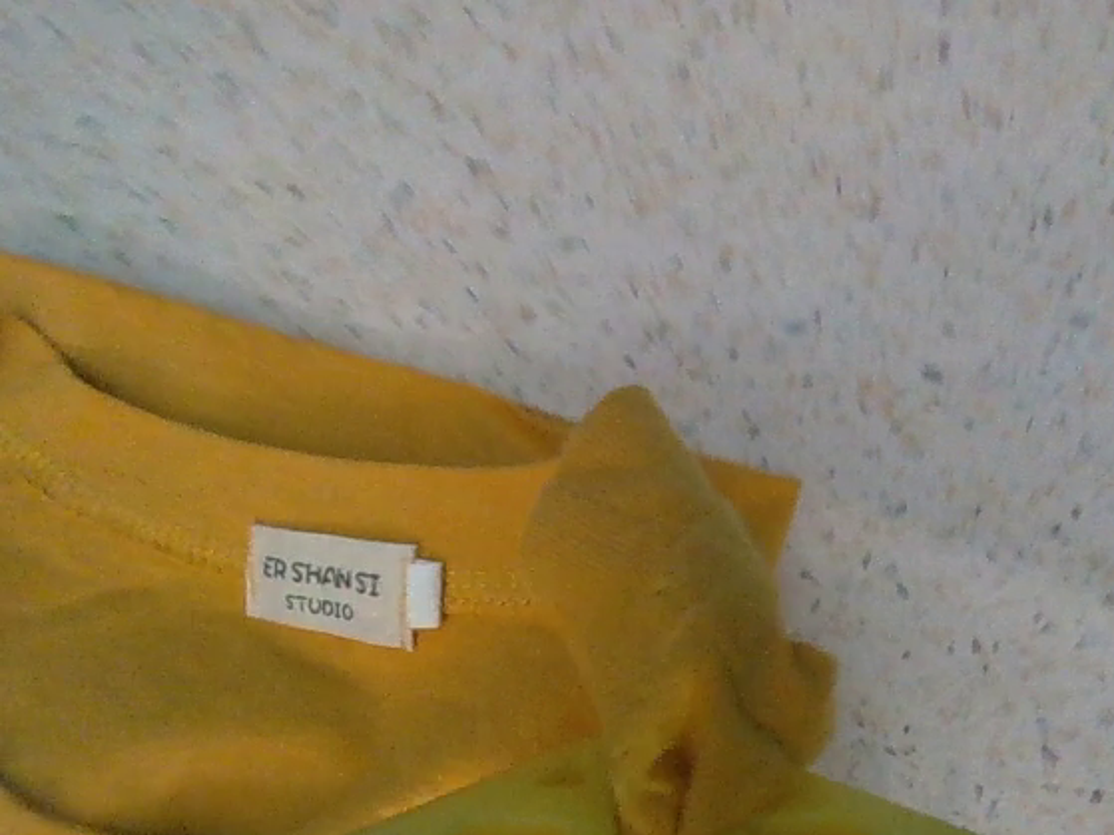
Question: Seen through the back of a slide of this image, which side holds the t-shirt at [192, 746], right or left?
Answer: Right

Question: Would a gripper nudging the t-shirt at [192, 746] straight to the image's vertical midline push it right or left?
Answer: Right

